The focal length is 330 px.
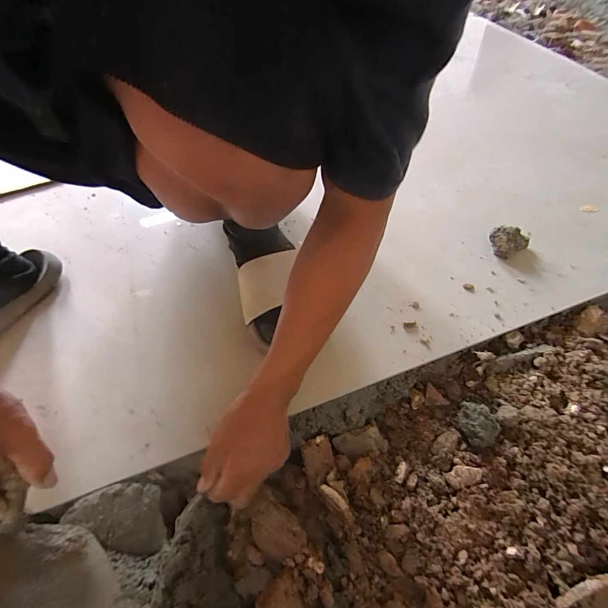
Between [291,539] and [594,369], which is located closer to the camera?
[291,539]

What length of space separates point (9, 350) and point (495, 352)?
679 millimetres

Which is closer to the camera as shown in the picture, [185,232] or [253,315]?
[253,315]

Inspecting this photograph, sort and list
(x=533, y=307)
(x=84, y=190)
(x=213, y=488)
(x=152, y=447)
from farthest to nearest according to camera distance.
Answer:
(x=84, y=190) → (x=533, y=307) → (x=152, y=447) → (x=213, y=488)

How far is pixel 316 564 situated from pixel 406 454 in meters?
0.16

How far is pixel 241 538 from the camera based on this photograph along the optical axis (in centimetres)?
36.3

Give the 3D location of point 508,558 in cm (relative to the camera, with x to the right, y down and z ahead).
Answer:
(21.2, 26.2, 33.0)

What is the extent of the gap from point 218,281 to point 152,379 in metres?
0.17

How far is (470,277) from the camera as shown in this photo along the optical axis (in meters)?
0.50

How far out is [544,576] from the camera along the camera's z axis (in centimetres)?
31.8

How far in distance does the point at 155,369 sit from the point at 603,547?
54.3 centimetres

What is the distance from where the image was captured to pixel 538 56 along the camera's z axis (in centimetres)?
89.7

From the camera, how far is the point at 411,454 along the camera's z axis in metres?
0.41

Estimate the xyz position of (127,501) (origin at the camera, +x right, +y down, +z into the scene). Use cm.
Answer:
(-19.0, 21.4, 35.8)

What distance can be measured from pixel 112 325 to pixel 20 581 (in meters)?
0.30

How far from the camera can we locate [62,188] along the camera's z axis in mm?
660

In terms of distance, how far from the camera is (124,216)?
0.61 meters

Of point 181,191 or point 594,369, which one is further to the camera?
point 594,369

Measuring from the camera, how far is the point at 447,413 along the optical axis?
0.42 meters

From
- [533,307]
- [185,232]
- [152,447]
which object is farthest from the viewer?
[185,232]

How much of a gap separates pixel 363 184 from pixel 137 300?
1.303ft

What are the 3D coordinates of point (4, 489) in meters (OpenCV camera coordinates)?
(-0.247, 0.154, 0.277)

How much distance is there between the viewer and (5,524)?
27.9 cm
